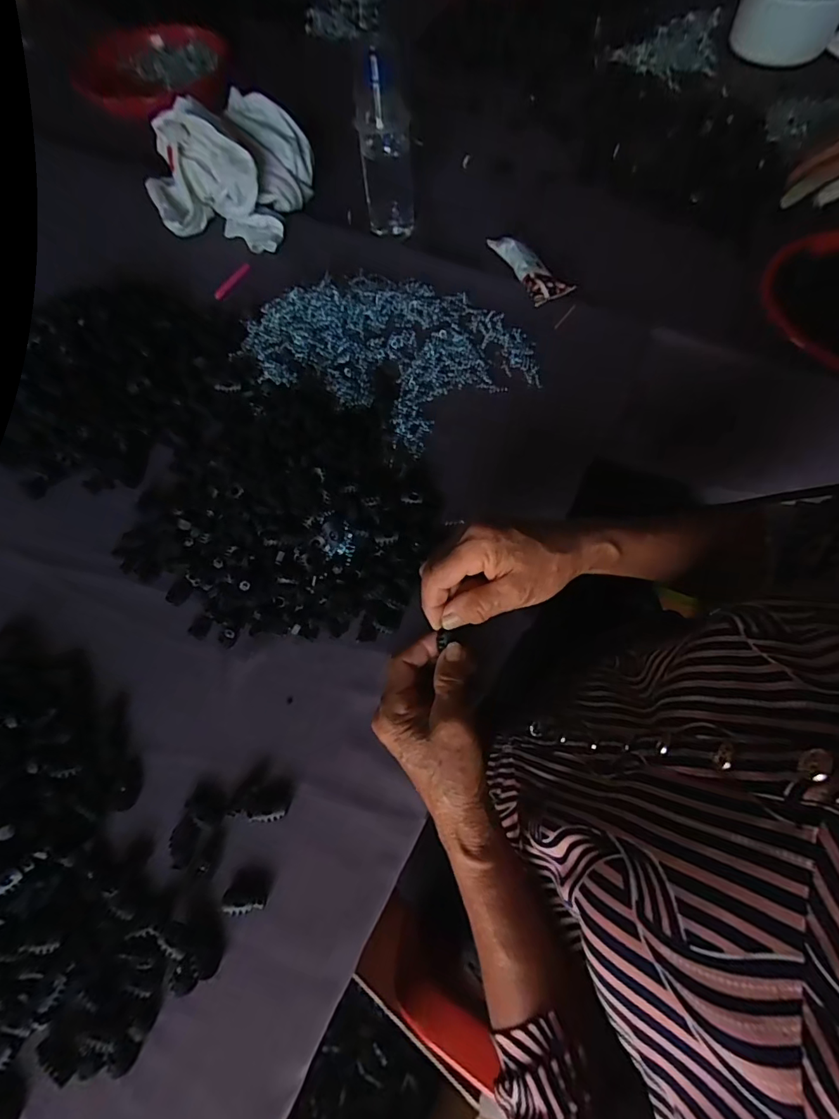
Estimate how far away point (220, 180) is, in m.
0.568
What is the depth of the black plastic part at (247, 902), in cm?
33.0
